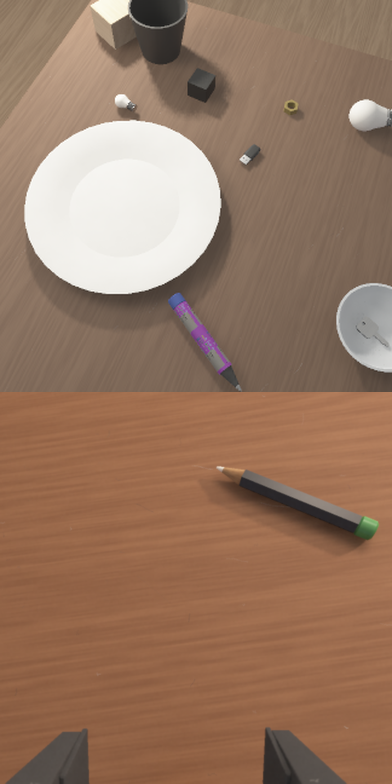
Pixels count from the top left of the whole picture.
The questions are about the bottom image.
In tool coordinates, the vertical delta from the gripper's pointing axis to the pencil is 7.9cm up.
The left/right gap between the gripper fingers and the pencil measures 6.3cm to the right.
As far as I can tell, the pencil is 18.3cm from the camera.
